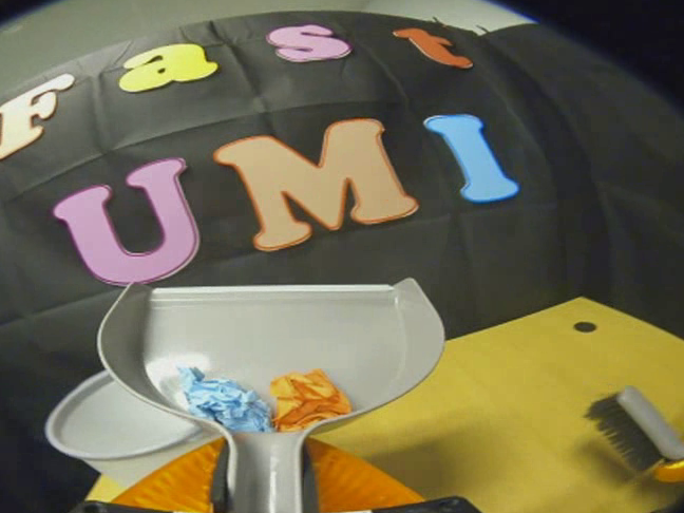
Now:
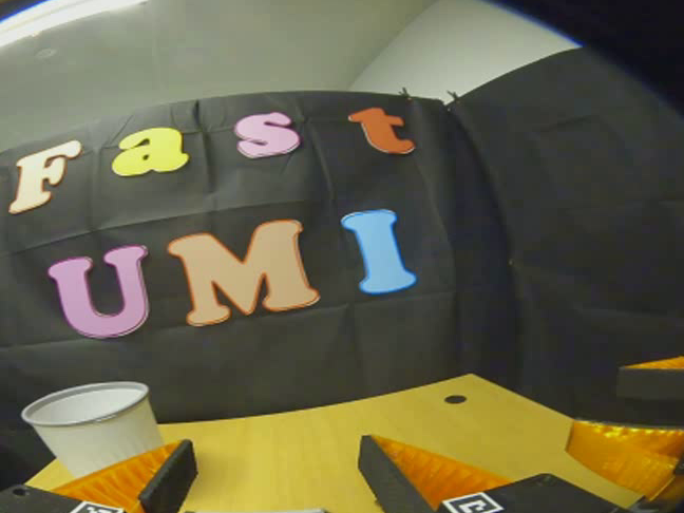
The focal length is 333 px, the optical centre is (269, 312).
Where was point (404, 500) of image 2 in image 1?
on the gripper
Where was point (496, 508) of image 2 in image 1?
on the gripper
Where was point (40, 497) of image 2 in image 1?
on the gripper
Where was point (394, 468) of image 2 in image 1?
on the gripper
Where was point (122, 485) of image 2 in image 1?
on the gripper
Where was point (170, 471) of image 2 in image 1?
on the gripper
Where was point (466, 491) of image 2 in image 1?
on the gripper
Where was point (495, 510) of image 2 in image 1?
on the gripper
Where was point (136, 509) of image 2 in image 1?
on the gripper
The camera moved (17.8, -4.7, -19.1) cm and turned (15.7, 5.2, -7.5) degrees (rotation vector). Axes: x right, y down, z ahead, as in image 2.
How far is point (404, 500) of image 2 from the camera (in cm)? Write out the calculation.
In image 1: it moves with the camera, so can't triangulate
Depth by eye: about 8.8 cm
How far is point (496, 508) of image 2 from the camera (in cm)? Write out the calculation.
In image 1: it moves with the camera, so can't triangulate
Depth by eye: about 6.1 cm
